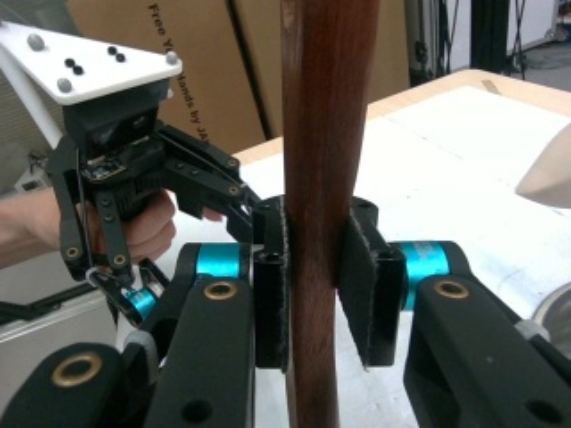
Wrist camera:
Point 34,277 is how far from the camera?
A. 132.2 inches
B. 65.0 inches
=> B
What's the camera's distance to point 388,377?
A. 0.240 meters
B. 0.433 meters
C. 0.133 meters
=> A
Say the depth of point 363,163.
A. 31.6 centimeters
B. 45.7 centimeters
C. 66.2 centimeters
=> B
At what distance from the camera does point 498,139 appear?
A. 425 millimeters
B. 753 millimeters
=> A
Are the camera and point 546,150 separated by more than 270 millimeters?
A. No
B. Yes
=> A
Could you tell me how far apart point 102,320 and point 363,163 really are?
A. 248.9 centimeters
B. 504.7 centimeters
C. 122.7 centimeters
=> C
